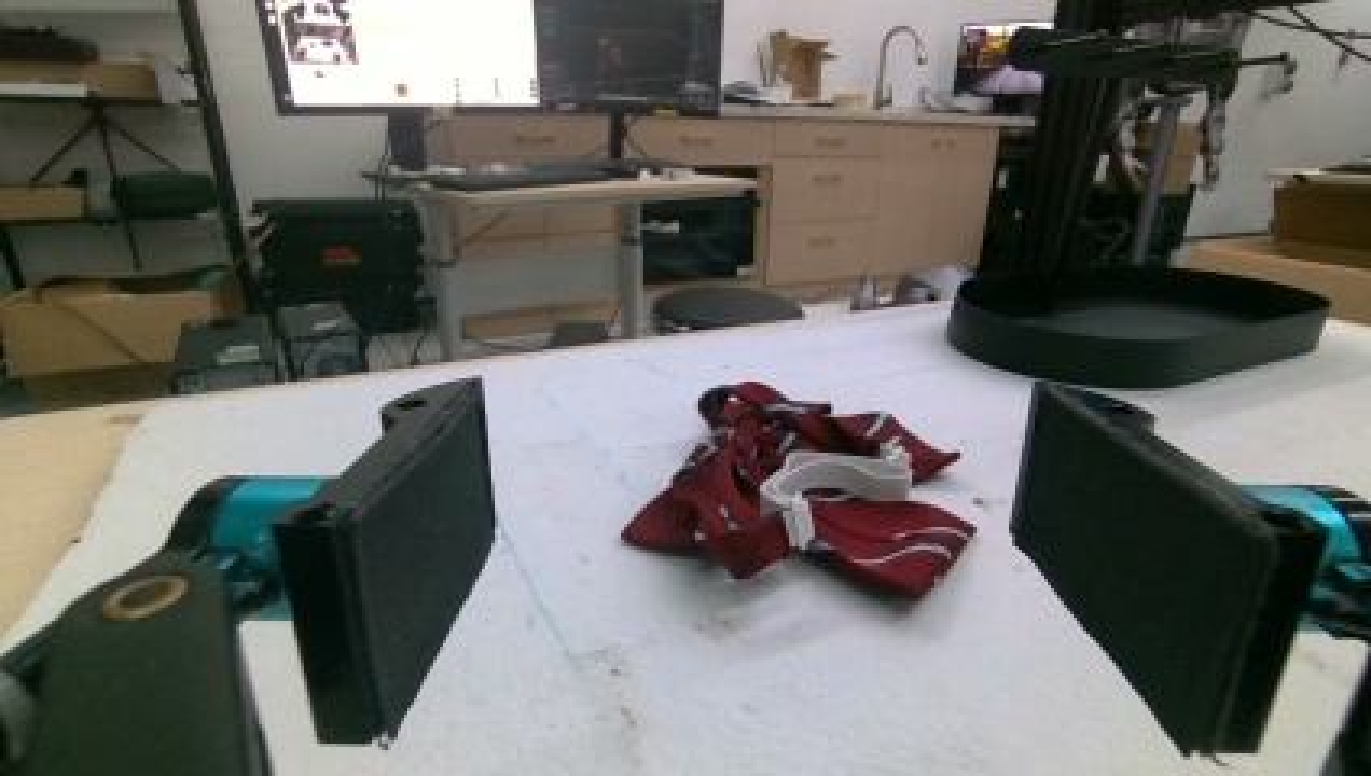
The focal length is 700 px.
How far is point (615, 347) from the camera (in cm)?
45.1
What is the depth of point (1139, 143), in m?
3.440
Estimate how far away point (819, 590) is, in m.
0.219
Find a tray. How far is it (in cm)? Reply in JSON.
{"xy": [1117, 341], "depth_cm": 38.5}
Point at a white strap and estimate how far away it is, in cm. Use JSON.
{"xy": [874, 476], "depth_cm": 26.1}
